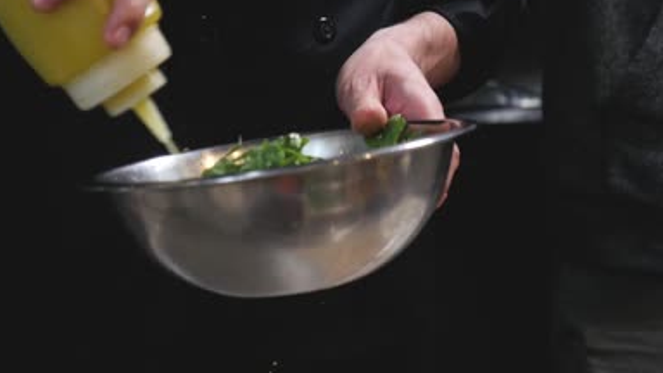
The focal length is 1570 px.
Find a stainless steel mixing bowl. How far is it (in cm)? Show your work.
Location: (284, 213)
Endpoints: (132, 230), (442, 189)
Size in the image = sqrt((442 - 132)^2 + (230 - 189)^2) = 313 px
Real size: about 19.0 cm
Distance from the camera = focal length * real size / size in the image = 1570 * 19.0 / 313 = 95.3 cm
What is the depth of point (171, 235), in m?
0.94
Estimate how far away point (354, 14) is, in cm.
127.4
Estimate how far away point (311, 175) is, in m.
0.91
